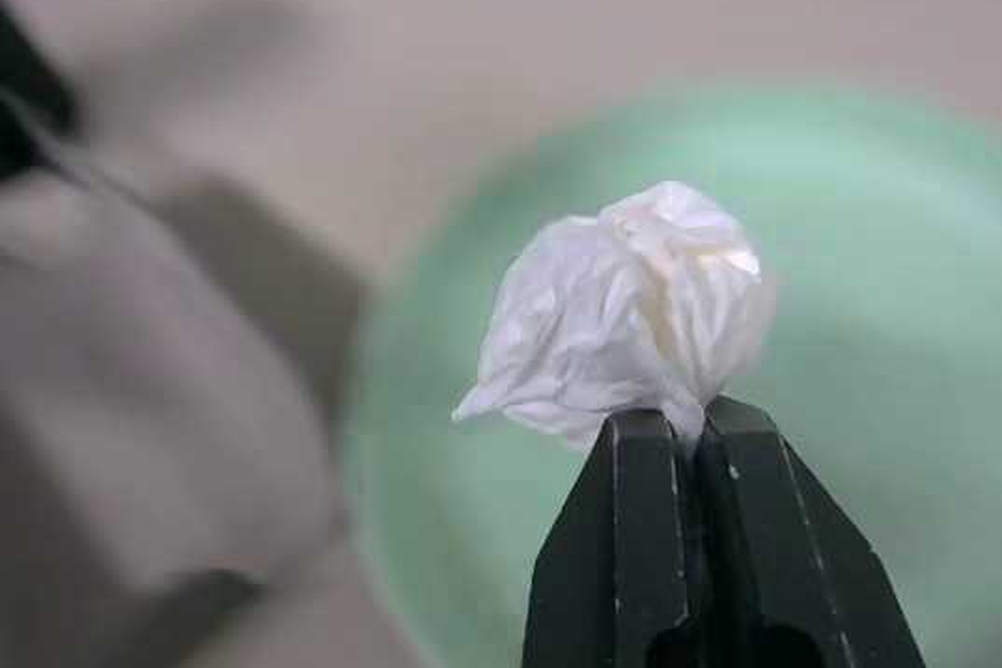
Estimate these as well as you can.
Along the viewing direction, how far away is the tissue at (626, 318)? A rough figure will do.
9 cm
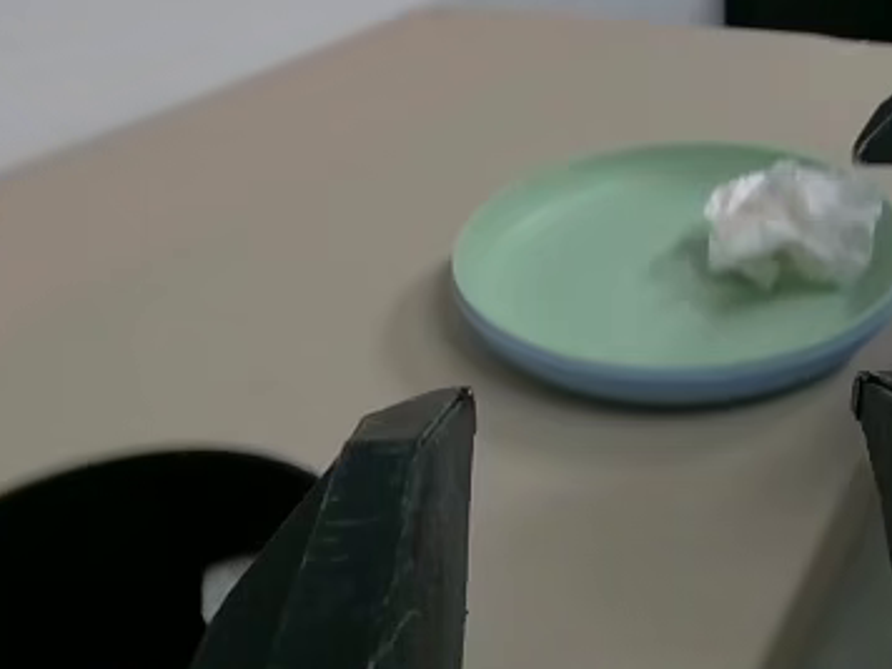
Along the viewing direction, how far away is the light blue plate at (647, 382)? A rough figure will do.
35 cm
